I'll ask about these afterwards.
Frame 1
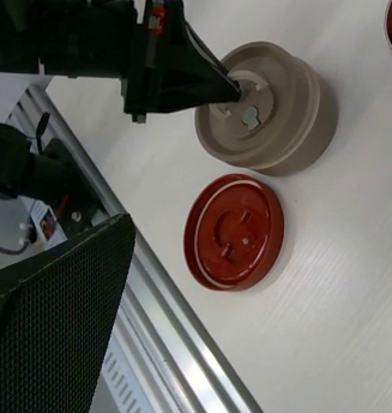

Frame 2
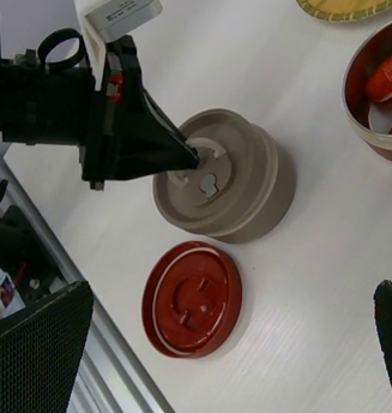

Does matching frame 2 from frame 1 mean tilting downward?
No.
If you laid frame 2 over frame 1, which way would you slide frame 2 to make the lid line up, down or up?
Up.
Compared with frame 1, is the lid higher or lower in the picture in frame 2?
Lower.
